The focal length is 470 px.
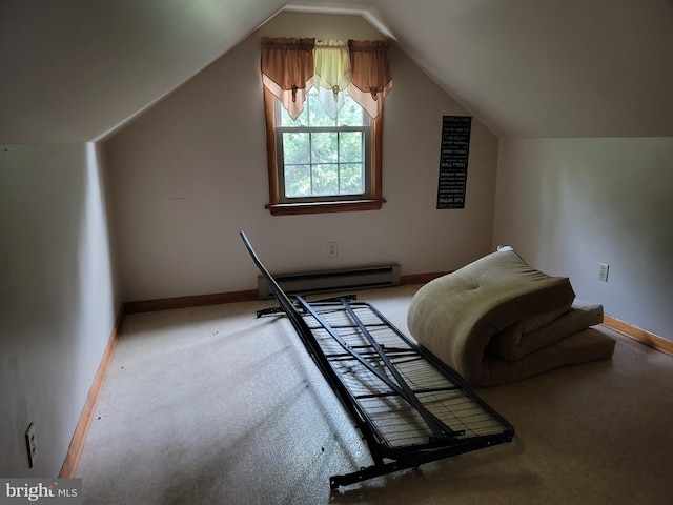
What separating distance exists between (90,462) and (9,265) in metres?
0.92

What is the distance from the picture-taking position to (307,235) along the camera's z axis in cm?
382

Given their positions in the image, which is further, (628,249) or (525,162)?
(525,162)

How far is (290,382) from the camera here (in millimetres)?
2479

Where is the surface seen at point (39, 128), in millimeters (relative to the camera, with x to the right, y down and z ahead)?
(-989, -411, 1560)

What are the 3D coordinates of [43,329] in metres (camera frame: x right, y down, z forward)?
(-1.02, 0.27, 1.62)

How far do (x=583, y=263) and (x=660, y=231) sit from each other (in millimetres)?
628

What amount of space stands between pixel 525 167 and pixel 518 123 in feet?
1.31

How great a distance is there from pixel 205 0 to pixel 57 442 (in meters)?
1.64

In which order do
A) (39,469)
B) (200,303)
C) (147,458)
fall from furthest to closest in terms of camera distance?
(200,303), (147,458), (39,469)

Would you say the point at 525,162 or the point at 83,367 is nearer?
the point at 83,367

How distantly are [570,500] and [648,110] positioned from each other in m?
2.02

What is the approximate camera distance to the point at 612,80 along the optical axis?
243cm

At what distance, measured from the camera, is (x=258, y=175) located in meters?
3.61

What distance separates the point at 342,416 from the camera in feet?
7.07

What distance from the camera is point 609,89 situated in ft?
8.27

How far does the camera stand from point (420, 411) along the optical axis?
2006 millimetres

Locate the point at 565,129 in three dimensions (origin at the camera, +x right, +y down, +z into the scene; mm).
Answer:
(1584, -848, 3244)

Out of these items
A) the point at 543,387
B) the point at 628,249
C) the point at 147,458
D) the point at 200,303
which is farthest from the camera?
the point at 200,303

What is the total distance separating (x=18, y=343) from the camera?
1.40 metres

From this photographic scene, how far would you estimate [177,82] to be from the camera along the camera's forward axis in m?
2.80

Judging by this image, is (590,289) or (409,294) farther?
(409,294)

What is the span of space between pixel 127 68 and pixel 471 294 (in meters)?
1.96
